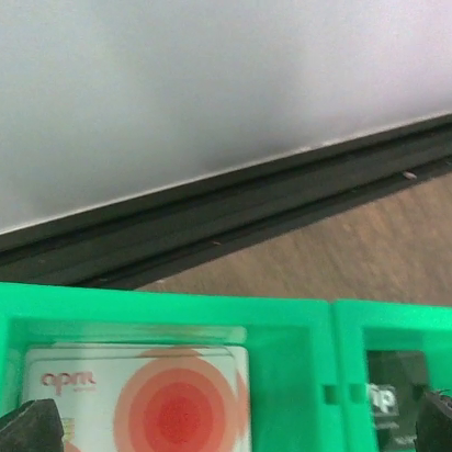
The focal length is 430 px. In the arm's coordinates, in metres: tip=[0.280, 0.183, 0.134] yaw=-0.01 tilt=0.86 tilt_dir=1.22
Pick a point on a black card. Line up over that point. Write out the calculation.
Black card: pixel (399, 381)
Where the gripper would land: (156, 426)
Error right in the picture ≈ 0.139 m
Error up in the picture ≈ 0.023 m
Picture right, in the arm's axes = (cos(yaw), sin(yaw)) = (cos(-0.01), sin(-0.01)) = (1.000, -0.010)
Picture up, in the arm's axes = (-sin(yaw), cos(yaw)) = (0.010, 1.000)
Move = error right · picture right + error up · picture up = 0.139 · (1.000, -0.010) + 0.023 · (0.010, 1.000) = (0.139, 0.022) m
Target = tip + move = (0.280, 0.183) + (0.139, 0.022) = (0.419, 0.205) m
Length of the move = √(0.139² + 0.022²) = 0.141 m
Lined up to begin with (within 0.02 m)? 0.141 ≥ 0.02, so no
